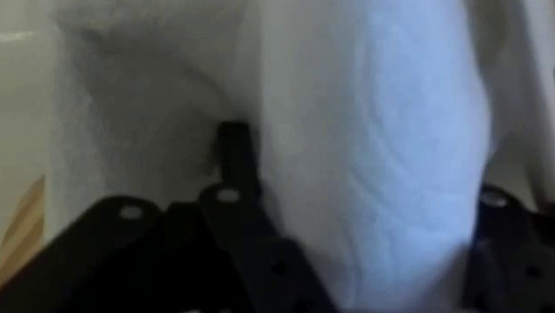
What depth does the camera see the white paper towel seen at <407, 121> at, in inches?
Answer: About 4.9 inches from the camera.
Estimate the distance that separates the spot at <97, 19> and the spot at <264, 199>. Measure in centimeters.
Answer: Around 5.7 centimeters, point to point.
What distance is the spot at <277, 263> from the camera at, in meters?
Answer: Depth: 0.101 meters.
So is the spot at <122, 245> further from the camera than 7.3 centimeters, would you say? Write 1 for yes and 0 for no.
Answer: 1
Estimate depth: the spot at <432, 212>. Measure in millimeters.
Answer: The camera is 123 millimeters from the spot at <432, 212>.
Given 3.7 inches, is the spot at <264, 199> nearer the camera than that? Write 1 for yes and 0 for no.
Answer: 0
